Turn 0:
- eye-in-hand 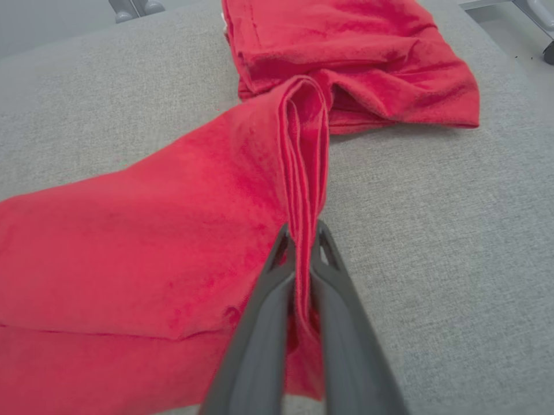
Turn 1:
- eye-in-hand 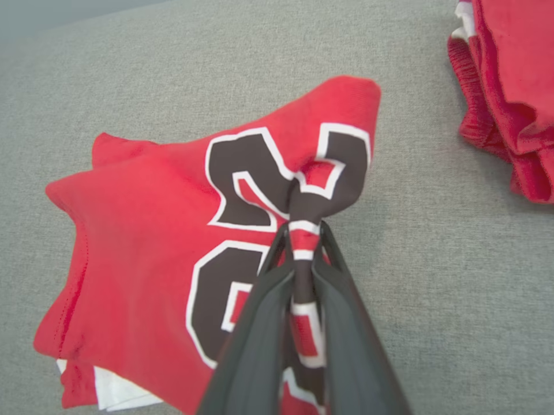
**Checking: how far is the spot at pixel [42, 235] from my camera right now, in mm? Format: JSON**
{"value_mm": 238}

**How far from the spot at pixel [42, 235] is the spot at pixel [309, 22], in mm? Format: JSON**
{"value_mm": 292}

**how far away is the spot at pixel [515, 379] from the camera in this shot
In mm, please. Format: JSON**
{"value_mm": 135}

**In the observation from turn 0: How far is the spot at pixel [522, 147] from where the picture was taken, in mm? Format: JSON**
{"value_mm": 194}

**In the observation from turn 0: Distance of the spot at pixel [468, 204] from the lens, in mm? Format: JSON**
{"value_mm": 177}

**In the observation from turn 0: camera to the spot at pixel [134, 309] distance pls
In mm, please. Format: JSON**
{"value_mm": 148}

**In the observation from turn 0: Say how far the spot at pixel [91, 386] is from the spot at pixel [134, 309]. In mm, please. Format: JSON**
{"value_mm": 40}

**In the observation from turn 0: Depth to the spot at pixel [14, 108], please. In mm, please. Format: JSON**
{"value_mm": 265}

